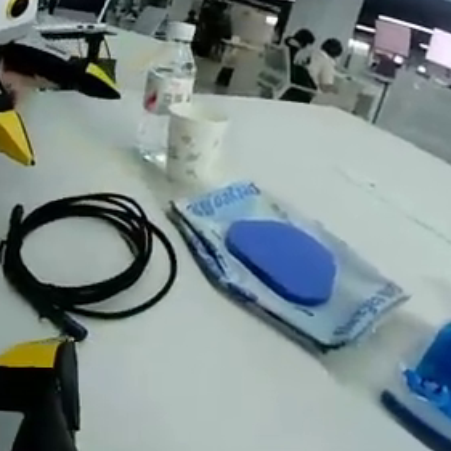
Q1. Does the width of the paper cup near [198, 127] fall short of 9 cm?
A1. yes

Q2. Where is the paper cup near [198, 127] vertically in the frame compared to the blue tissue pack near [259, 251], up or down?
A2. up

